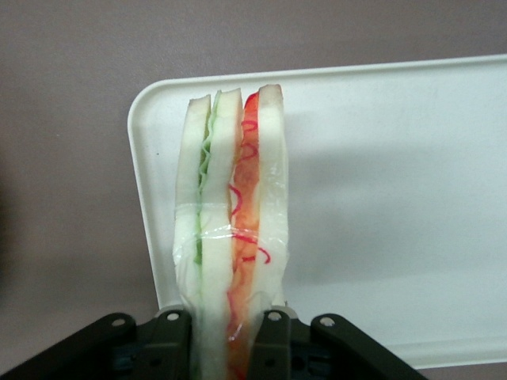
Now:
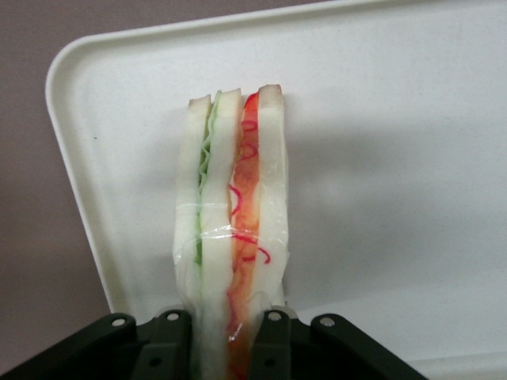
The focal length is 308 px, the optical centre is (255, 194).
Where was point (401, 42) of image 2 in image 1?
[394, 96]
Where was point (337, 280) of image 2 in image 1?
[338, 275]
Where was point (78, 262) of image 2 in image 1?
[130, 252]
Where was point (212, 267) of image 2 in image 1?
moved
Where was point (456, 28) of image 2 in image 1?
[433, 89]
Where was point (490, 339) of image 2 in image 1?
[456, 328]
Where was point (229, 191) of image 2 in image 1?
moved
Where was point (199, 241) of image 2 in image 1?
moved
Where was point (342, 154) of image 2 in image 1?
[347, 176]
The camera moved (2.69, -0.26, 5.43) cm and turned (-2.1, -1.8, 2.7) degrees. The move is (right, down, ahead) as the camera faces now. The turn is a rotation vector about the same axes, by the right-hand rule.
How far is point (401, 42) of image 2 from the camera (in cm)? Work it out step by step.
In image 1: (394, 96)
Lens distortion: small
Without the rotation = (394, 96) rotated by (2.1, 1.8, -2.7) degrees = (403, 75)
Disparity in y = 75 - 42 = 33 px
Pixels from centre = 75 - 194 = -119 px
Depth = (focal length · move down - pixels from centre · move ahead) / disparity = (308 · (-0.26) - (-119) · 5.43) / 33 = (-80.08 - (-646.17)) / 33 = 566.09 / 33 = 17.2 cm
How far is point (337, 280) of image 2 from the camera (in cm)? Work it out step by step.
In image 1: (338, 275)
Lens distortion: small
Without the rotation = (338, 275) rotated by (2.1, 1.8, -2.7) degrees = (351, 260)
Disparity in y = 260 - 280 = -20 px
Pixels from centre = 260 - 194 = 66 px
Depth = (focal length · move down - pixels from centre · move ahead) / disparity = (308 · (-0.26) - 66 · 5.43) / (-20) = (-80.08 - 358.38) / (-20) = -438.46 / (-20) = 21.9 cm
